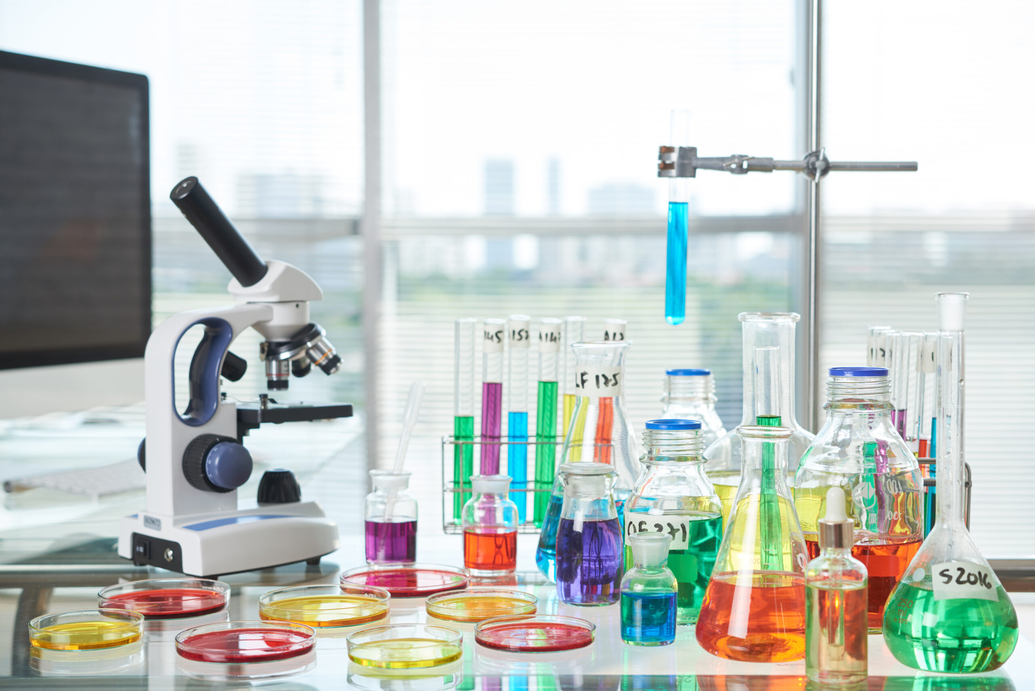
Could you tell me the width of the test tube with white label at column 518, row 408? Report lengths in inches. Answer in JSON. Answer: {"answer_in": 0.6}
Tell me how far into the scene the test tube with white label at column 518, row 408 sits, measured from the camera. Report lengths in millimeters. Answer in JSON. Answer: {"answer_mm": 1276}
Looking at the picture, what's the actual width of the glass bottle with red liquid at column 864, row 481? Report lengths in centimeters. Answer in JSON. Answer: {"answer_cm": 8.8}
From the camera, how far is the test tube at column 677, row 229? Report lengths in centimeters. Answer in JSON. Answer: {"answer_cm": 118.3}
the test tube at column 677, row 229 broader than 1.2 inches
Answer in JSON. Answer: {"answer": false}
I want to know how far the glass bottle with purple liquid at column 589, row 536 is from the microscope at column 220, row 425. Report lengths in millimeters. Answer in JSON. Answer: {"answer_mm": 346}
